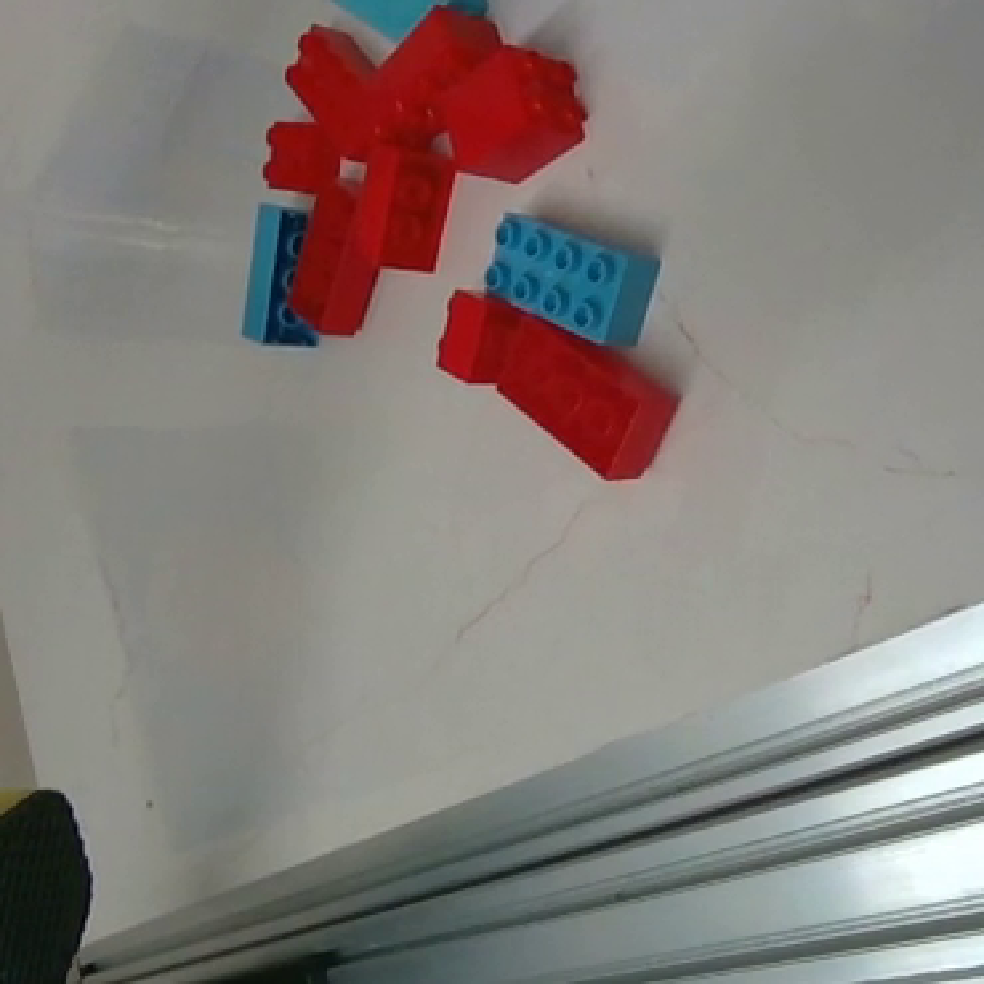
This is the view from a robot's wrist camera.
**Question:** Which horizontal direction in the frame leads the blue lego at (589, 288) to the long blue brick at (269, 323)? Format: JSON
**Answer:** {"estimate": "left"}

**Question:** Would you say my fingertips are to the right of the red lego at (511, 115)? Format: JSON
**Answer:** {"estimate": true}

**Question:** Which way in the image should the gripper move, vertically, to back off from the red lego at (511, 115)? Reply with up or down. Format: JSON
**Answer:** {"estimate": "down"}

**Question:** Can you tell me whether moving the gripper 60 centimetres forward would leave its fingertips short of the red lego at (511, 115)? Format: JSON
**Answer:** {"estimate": false}

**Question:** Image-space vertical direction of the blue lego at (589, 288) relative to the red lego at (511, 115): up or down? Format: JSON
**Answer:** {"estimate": "down"}

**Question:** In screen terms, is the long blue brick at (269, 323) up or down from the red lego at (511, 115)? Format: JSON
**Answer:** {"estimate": "down"}

